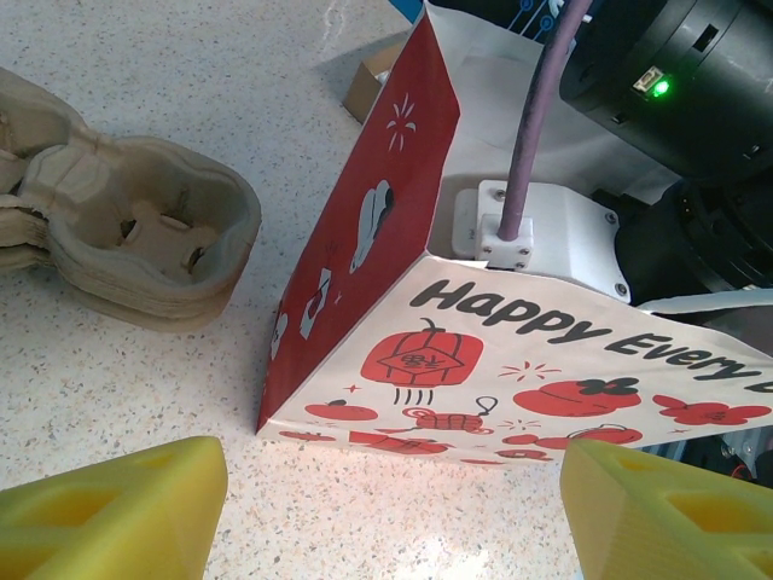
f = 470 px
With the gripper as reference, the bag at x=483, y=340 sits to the right.
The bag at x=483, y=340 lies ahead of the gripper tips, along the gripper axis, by 3 inches.
